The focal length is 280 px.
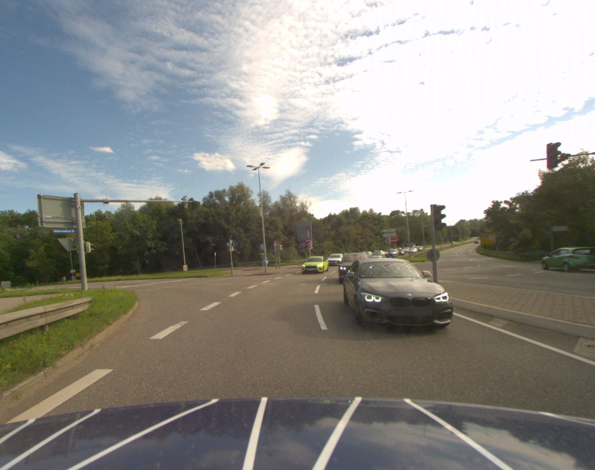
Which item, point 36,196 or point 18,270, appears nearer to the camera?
point 36,196

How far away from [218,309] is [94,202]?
1157cm

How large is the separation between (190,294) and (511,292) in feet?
40.9

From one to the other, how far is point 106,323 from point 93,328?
15.5 inches

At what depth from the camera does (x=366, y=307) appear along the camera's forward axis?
6107 mm

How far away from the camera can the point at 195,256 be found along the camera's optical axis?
164ft

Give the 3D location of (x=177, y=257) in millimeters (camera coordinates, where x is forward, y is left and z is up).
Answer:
(50866, 23478, -4174)

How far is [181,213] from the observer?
46.7 metres

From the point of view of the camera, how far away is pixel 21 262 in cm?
5851

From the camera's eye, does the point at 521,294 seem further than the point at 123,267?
No

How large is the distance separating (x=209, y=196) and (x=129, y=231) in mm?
27503

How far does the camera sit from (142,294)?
530 inches

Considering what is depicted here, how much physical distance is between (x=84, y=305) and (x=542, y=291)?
15.2m

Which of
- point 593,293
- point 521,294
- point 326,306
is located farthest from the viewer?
point 593,293

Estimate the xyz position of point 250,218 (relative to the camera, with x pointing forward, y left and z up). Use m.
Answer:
(52.11, 9.36, 2.97)

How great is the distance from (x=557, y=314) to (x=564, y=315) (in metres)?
0.13

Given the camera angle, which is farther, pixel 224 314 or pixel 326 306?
pixel 326 306

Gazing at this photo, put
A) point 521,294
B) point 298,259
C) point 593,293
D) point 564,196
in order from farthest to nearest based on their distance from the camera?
point 298,259 > point 564,196 > point 593,293 > point 521,294

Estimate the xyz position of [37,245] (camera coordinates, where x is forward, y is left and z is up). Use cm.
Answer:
(5407, 5697, -214)

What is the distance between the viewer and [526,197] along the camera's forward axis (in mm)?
35702

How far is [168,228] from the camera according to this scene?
147ft

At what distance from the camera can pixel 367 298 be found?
20.6 feet

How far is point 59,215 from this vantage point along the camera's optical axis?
13.5 metres
